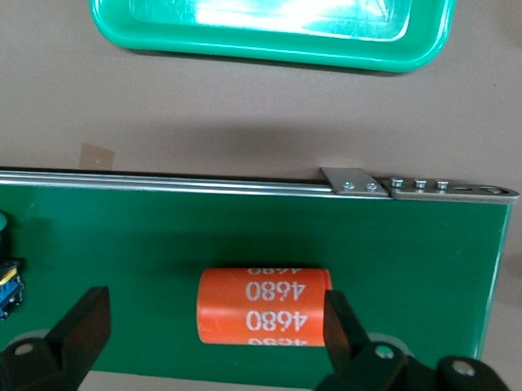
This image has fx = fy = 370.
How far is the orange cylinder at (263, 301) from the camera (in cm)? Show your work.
True size ≈ 4.5 cm
Edge pixels: (263, 345), (264, 268)
Size in the image = √((264 - 263)² + (345 - 268)²) = 77 px
Distance from the camera = focal length × true size / size in the image = 370 × 4.5 / 77 = 21.6 cm
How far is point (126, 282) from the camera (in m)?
0.255
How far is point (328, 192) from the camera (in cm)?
24.0
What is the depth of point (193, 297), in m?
0.254
